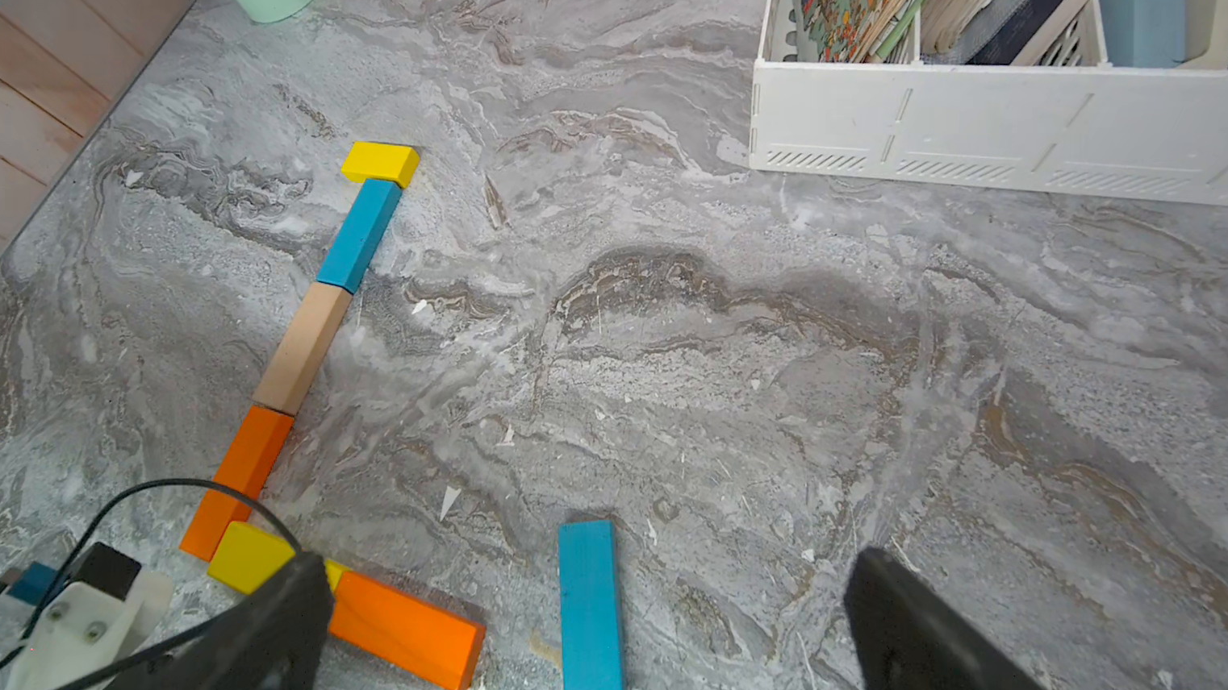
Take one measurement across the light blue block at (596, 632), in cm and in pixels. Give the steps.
Actual size ≈ 3.0 cm
Edges: (561, 634), (620, 631)
Size in pixels = √((620 − 561)² + (634 − 631)²) = 59 px
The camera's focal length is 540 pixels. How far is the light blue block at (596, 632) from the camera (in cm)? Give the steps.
Distance = focal length × actual size / size in pixels = 540 × 3.0 / 59 = 27.5 cm
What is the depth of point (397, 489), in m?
0.346
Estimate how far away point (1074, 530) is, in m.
0.261
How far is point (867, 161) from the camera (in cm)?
35.2
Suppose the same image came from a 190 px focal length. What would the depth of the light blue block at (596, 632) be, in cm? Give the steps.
Distance = focal length × actual size / size in pixels = 190 × 3.0 / 59 = 9.7 cm
